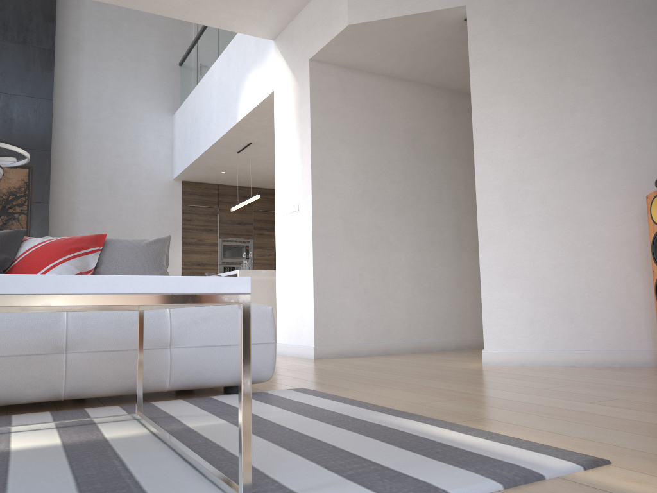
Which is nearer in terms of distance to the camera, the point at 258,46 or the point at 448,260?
the point at 448,260

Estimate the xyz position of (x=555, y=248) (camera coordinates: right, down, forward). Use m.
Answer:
(1.47, 0.01, 3.68)

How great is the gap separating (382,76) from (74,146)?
5.28 metres

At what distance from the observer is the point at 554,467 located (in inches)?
51.0

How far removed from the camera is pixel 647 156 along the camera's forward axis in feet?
11.7

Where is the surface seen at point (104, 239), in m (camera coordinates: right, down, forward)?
(-1.24, -0.04, 3.13)

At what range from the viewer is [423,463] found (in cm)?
134

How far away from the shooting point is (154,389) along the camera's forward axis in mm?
2439

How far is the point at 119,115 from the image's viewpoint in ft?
28.6

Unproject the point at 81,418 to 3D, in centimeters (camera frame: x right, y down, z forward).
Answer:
(-89, 62, 204)

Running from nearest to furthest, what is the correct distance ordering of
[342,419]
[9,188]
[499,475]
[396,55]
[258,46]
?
[499,475]
[342,419]
[396,55]
[258,46]
[9,188]

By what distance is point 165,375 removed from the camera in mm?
2443

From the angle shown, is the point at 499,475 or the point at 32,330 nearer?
the point at 499,475

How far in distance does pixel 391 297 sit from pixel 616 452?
3.50 metres

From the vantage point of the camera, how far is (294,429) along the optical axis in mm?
1774

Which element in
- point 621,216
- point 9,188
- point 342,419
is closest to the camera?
point 342,419

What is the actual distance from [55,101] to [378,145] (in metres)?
5.61

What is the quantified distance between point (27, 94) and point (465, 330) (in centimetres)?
664

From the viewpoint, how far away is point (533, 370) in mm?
3419

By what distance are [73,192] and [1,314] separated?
6639 millimetres

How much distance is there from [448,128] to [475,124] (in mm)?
1612

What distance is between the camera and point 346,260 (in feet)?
15.7

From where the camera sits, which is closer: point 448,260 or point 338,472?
point 338,472
